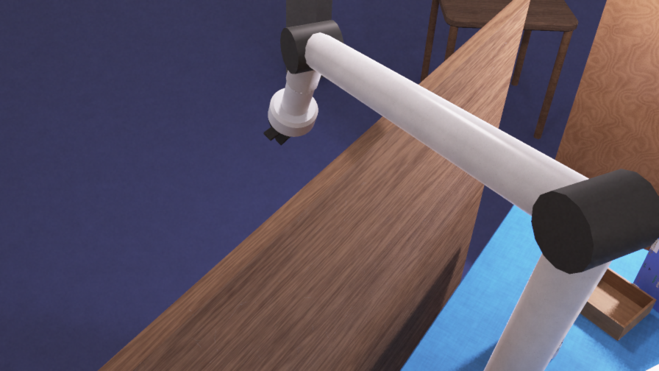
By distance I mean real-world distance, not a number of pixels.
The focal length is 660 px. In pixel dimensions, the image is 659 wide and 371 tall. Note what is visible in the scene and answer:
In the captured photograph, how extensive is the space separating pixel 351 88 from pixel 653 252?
1.856 feet

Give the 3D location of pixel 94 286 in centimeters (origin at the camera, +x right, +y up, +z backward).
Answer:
(-64.0, -27.5, -179.2)

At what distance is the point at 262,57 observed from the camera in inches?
111.17

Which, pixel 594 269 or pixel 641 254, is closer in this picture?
pixel 594 269

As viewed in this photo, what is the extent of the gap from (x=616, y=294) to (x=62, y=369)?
1.258 meters

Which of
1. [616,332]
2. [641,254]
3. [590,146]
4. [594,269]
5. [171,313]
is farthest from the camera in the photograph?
[590,146]

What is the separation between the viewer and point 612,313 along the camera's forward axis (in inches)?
39.04

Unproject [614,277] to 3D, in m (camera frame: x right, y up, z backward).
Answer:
(0.443, -0.143, -1.023)

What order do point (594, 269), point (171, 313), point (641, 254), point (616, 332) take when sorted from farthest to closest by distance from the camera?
point (641, 254), point (616, 332), point (171, 313), point (594, 269)

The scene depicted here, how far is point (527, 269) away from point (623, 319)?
15.6 centimetres

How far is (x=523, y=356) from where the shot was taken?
21.49 inches

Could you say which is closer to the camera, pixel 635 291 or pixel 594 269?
pixel 594 269

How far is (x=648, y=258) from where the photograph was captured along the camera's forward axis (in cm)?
98.7

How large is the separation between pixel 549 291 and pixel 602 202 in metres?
0.092

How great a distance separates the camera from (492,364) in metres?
0.589

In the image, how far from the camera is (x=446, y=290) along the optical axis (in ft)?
4.310

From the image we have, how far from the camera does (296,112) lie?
3.050ft

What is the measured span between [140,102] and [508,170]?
7.223 feet

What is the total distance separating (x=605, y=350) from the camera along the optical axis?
94.1cm

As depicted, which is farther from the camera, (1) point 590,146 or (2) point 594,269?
(1) point 590,146

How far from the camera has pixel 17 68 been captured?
2665 mm

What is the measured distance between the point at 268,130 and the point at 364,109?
161.0 centimetres

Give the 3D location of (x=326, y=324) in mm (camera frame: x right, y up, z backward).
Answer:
(-3, -166, -785)
